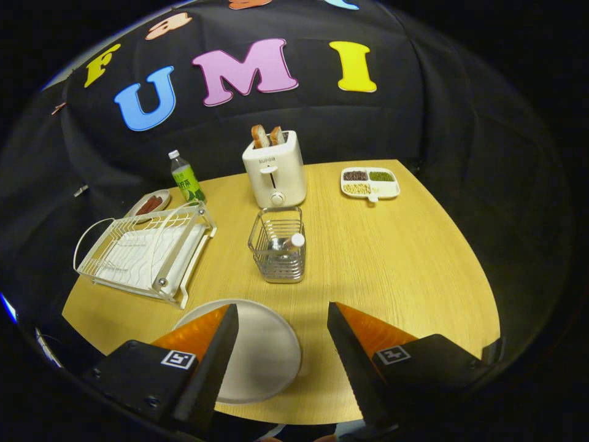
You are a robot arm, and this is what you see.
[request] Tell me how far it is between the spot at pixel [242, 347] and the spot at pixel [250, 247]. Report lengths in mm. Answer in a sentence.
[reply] Going straight from the spot at pixel [242, 347] to the spot at pixel [250, 247] covers 174 millimetres.
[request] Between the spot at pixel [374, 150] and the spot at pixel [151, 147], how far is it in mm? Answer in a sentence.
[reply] The vector from the spot at pixel [151, 147] to the spot at pixel [374, 150] has a length of 966 millimetres.
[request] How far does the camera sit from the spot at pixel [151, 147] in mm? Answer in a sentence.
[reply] From the lens, the spot at pixel [151, 147] is about 663 millimetres away.
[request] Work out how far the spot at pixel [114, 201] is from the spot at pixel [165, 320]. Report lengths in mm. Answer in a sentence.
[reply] The real-world distance between the spot at pixel [114, 201] and the spot at pixel [165, 320] is approximately 1025 millimetres.
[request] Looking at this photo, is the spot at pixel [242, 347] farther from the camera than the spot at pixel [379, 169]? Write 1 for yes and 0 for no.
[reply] 0
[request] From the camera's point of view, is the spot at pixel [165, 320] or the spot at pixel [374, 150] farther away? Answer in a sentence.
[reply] Of the spot at pixel [374, 150] and the spot at pixel [165, 320], the more distant from the viewpoint is the spot at pixel [374, 150].
